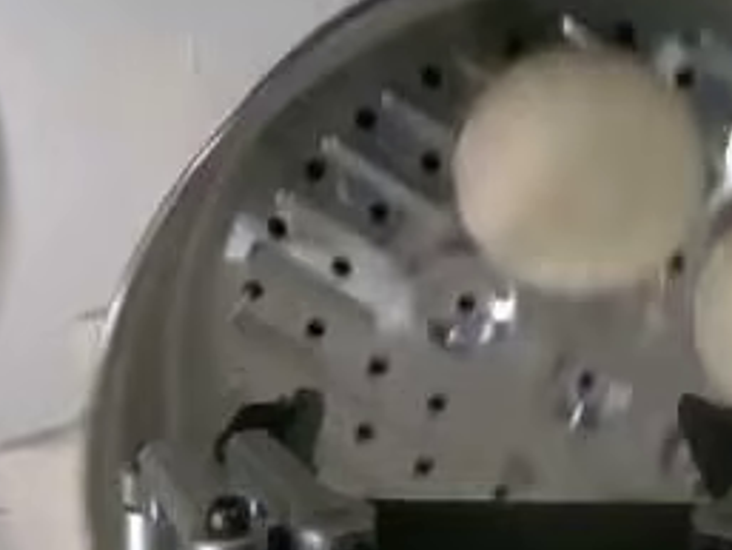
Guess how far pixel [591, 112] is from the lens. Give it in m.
about 0.255 m

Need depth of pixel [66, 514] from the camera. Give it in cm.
about 28.5 cm

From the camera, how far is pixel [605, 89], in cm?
about 25.7 cm

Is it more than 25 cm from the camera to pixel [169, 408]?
yes

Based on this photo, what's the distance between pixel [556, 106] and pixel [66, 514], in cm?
about 18.3 cm

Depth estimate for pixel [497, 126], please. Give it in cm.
about 26.8 cm

